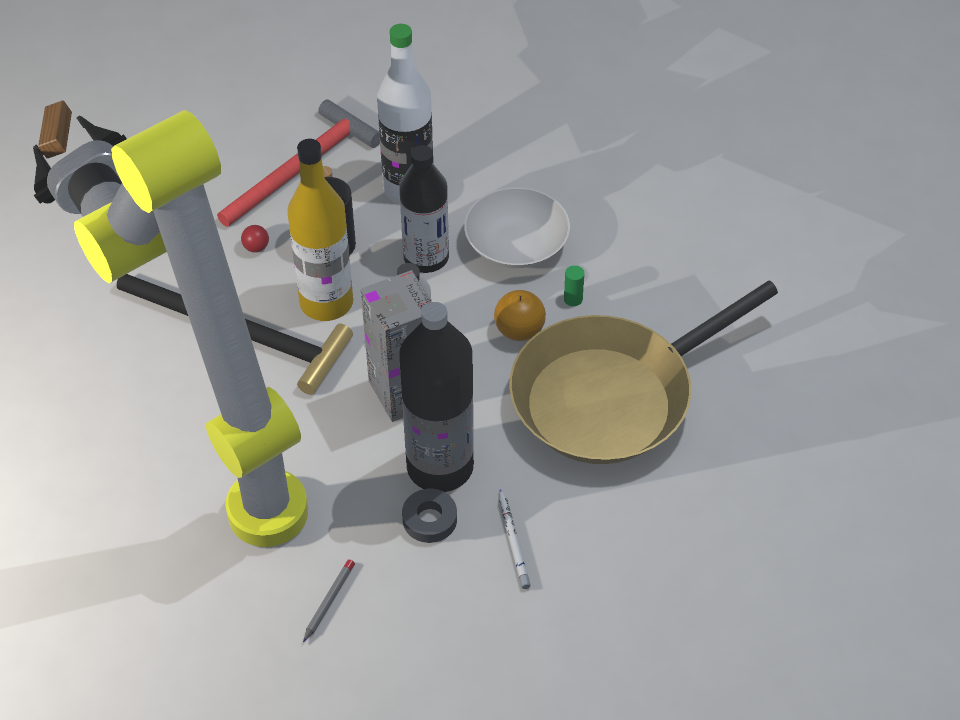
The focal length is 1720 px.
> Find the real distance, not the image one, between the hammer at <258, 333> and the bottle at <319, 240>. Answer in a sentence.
A straight line from the hammer at <258, 333> to the bottle at <319, 240> would be 0.17 meters long.
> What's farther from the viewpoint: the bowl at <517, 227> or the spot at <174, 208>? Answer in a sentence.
Of the pair the bowl at <517, 227> and the spot at <174, 208>, the one farther out is the bowl at <517, 227>.
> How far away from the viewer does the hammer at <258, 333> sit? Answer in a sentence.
The estimated depth of the hammer at <258, 333> from the camera is 2.35 meters.
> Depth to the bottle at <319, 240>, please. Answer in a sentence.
The bottle at <319, 240> lies at roughly 2.26 meters from the camera.
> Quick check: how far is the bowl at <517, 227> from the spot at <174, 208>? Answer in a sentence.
The spot at <174, 208> lies at a distance from the bowl at <517, 227> of about 0.79 meters.
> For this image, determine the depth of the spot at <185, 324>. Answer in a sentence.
The distance from the camera to the spot at <185, 324> is 2.39 meters.
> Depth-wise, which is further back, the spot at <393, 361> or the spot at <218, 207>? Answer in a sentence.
Measured from the camera, the farther of the spot at <393, 361> and the spot at <218, 207> is the spot at <218, 207>.
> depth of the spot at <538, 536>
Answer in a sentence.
The estimated depth of the spot at <538, 536> from the camera is 2.17 meters.
